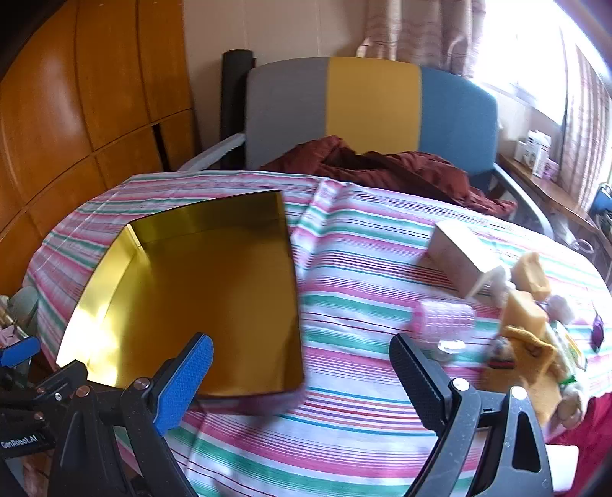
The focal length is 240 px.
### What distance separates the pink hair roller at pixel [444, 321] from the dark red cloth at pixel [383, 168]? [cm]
44.3 centimeters

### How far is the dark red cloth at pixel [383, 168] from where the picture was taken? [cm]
51.5 centimeters

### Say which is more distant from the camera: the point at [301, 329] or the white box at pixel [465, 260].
The white box at pixel [465, 260]

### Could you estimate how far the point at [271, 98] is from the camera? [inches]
32.1 inches

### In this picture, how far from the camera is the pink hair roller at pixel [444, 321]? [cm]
18.8 centimeters

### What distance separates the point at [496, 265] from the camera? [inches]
8.5 inches

